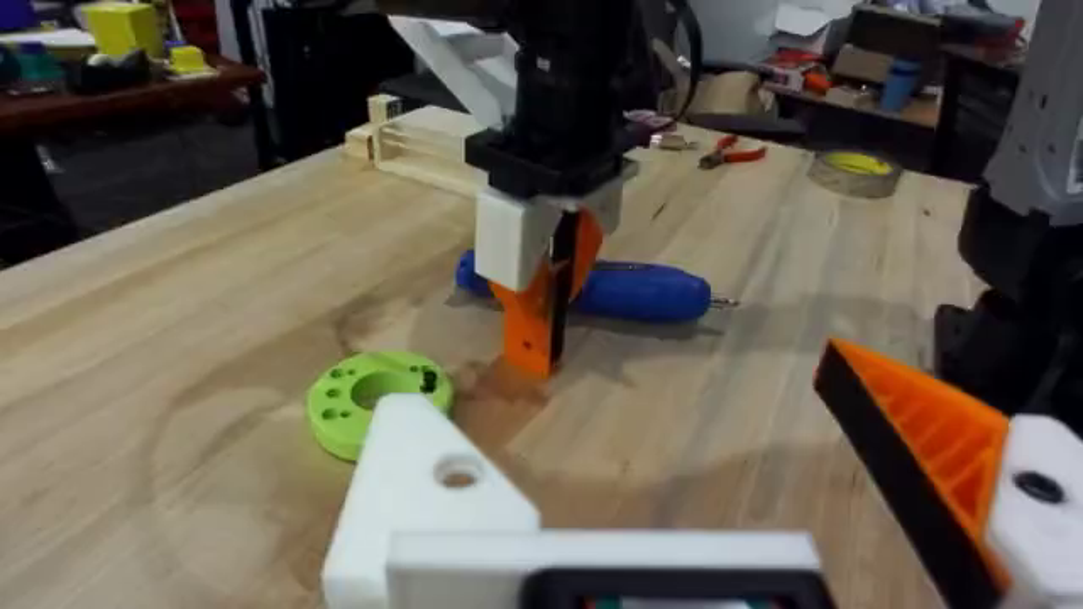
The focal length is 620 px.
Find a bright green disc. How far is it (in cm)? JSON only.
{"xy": [369, 374], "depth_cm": 39.9}
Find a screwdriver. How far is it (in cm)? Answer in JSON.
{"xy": [640, 293], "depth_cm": 47.7}
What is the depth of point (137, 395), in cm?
39.8
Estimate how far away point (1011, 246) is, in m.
0.363
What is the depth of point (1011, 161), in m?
0.356
